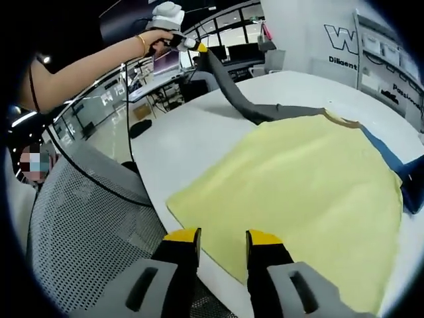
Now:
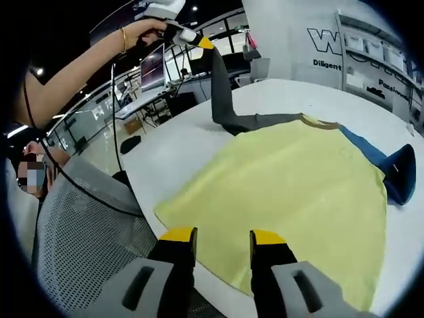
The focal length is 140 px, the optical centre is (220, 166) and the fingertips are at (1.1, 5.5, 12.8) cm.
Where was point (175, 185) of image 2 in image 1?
[190, 174]
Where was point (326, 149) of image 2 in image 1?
[350, 148]
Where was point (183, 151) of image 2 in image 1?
[199, 138]
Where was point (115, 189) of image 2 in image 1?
[123, 177]
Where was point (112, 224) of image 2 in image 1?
[118, 214]
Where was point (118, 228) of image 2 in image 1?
[125, 217]
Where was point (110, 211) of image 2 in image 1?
[116, 200]
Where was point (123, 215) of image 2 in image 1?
[131, 204]
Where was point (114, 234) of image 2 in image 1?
[120, 223]
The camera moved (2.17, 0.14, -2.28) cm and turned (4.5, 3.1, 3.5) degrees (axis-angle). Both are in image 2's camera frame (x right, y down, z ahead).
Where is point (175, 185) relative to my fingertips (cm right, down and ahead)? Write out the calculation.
In image 1: (190, 174)
Lens distortion: small
Without the rotation = (190, 174) rotated by (-4.5, -3.1, -3.5) degrees = (183, 187)
Shift in x = 183 - 175 = 8 px, too small to triangulate
Depth by eye ≈ 25.7 cm
Right of the camera ≈ -8.5 cm
Down from the camera ≈ 3.6 cm
From the fingertips = (right, down, depth) - fingertips = (-8.5, 3.6, 25.7) - (1.1, 5.5, 12.8) = (-9.6, -1.9, 12.9) cm
If I closed now, would that point be between the fingertips? no
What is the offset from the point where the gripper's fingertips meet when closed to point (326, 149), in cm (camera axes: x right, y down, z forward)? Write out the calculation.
In image 1: (350, 148)
Lens distortion: too large to triangulate
Depth by eye ≈ 22.8 cm
Right of the camera ≈ 22.2 cm
Down from the camera ≈ -3.6 cm
From the fingertips = (right, down, depth) - fingertips = (22.2, -3.6, 22.8) - (1.1, 5.5, 12.8) = (21.1, -9.1, 10.0) cm
If I closed now, would that point be between the fingertips? no
